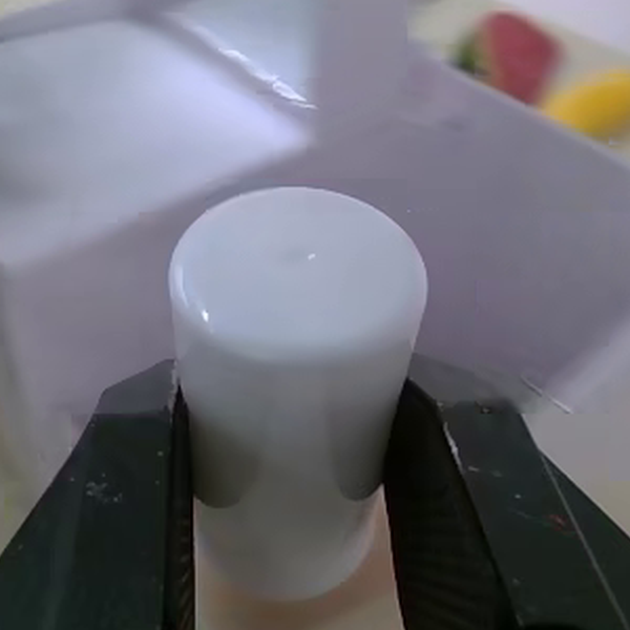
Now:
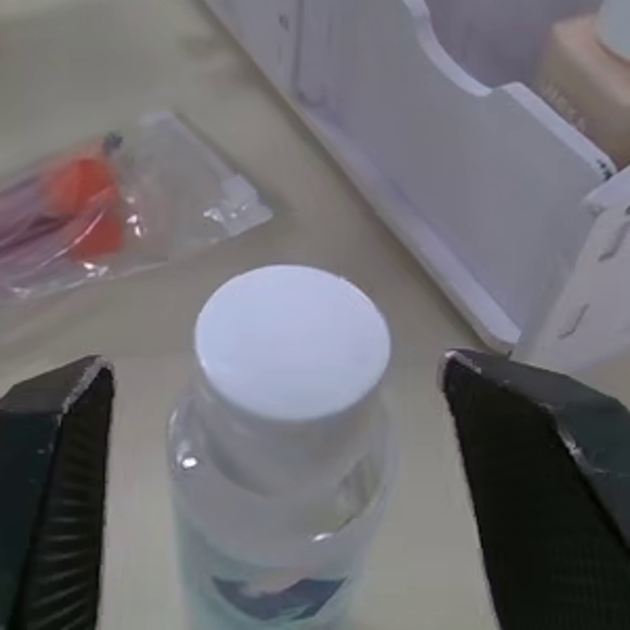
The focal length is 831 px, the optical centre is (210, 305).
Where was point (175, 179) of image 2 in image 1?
out of view
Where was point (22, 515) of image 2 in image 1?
on the gripper
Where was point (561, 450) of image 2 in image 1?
on the gripper
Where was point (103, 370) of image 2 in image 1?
on the gripper
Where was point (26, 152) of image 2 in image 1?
out of view
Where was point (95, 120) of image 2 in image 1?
out of view
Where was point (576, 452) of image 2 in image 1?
on the gripper
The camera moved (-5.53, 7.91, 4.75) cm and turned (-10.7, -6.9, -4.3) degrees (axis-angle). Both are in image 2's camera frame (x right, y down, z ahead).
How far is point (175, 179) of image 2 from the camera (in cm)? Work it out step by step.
Match in image 1: out of view, so can't triangulate
Depth by eye ≈ 25.9 cm
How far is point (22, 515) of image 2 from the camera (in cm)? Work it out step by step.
Match in image 1: it moves with the camera, so can't triangulate
Depth by eye ≈ 6.4 cm
